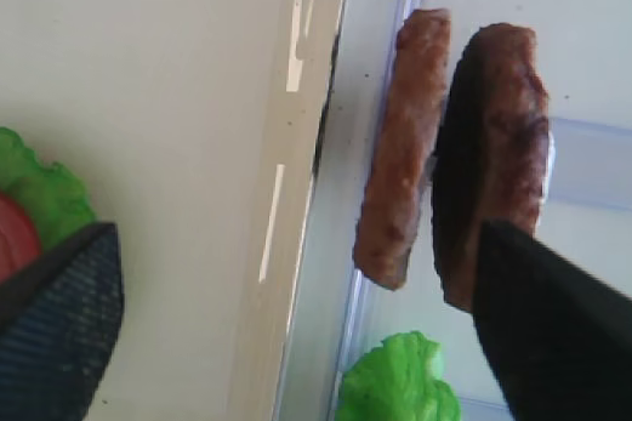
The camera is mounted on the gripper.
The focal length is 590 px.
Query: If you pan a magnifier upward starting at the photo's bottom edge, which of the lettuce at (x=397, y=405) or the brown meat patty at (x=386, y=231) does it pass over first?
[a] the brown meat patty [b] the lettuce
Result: [b] the lettuce
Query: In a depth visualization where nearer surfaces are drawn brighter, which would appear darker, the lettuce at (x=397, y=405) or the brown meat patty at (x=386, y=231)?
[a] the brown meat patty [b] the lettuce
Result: [b] the lettuce
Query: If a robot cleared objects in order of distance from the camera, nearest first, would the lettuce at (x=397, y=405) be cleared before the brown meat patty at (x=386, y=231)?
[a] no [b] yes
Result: [a] no
